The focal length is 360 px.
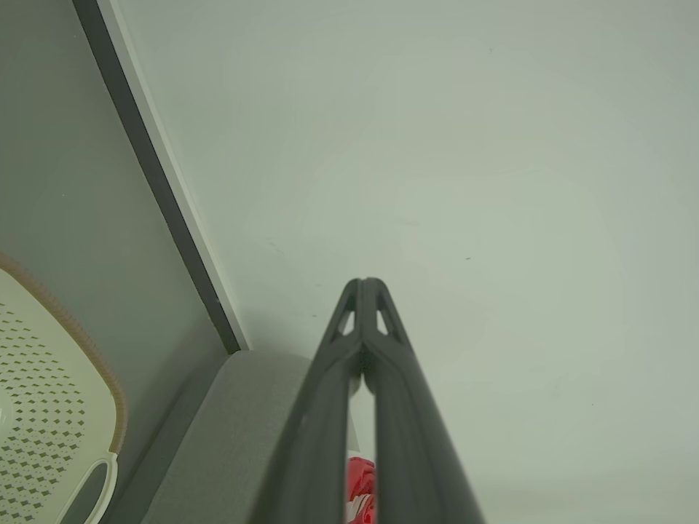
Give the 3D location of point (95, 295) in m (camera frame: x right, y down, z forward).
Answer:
(-0.409, 0.054, 0.565)

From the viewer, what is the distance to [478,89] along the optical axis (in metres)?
0.53

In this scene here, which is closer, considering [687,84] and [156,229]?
[687,84]

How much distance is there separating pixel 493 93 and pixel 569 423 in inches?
32.39

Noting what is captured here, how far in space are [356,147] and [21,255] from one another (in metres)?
0.50

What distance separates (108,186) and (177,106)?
7.09 inches

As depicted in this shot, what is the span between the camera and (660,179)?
56.3 centimetres

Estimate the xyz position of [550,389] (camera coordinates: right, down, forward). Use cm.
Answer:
(48.6, 30.8, 80.9)

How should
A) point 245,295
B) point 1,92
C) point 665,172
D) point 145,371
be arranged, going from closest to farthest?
point 1,92
point 665,172
point 145,371
point 245,295

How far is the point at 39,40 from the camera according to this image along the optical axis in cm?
48.1

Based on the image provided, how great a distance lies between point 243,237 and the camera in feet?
2.31

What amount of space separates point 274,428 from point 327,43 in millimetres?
625

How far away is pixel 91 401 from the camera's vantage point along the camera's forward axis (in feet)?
1.34

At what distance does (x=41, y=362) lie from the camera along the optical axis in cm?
37.7

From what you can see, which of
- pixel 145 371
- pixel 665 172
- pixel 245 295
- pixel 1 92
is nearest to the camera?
pixel 1 92

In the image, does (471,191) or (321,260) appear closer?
(471,191)

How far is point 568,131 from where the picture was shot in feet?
1.80

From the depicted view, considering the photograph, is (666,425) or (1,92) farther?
(666,425)

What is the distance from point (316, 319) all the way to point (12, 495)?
1.795 feet

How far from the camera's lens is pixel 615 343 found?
713mm

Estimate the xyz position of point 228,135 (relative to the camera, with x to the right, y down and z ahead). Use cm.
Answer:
(-20.1, -21.4, 60.1)

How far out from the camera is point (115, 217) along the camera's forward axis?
61.3 cm

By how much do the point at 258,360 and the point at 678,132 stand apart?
0.94 metres
